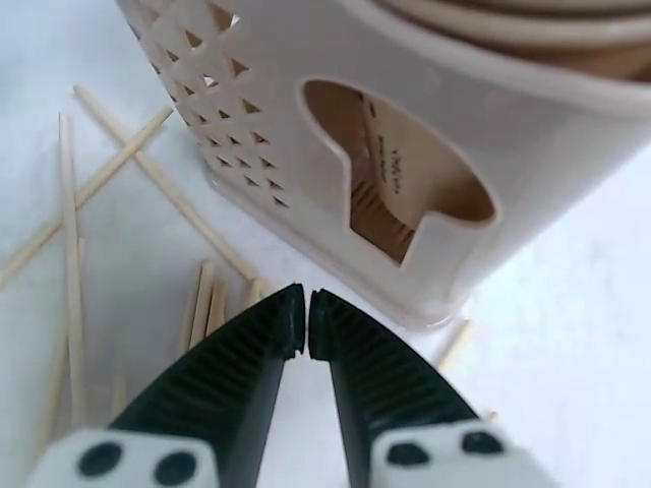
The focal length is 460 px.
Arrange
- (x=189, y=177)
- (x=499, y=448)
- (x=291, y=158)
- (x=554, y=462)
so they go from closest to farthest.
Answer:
(x=499, y=448), (x=291, y=158), (x=554, y=462), (x=189, y=177)

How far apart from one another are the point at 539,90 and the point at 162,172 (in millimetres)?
213

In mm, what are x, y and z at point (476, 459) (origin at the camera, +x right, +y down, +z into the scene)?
(23, 35, 74)

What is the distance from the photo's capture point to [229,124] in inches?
5.99

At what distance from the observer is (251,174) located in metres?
0.181

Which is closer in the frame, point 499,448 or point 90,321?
point 499,448

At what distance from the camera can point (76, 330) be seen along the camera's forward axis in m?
0.208

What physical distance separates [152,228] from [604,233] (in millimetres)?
223

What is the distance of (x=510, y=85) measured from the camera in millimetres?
65

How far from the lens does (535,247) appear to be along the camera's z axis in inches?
8.86

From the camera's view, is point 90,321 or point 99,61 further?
point 99,61

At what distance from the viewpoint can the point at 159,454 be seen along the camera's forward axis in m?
0.073

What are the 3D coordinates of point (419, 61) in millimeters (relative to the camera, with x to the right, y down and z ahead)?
(13, -28, 70)

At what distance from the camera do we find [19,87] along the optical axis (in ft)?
0.867

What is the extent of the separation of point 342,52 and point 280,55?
21 mm

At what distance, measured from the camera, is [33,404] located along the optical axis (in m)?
0.196

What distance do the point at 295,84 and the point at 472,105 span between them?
4.6 centimetres

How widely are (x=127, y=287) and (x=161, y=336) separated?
30mm

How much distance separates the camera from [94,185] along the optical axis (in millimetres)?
238

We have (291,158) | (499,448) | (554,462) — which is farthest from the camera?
(554,462)

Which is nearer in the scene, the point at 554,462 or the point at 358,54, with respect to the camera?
the point at 358,54

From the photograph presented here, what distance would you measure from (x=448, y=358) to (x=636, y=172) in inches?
5.64

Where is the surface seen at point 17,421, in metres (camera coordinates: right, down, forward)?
(-0.134, 0.075, 0.194)
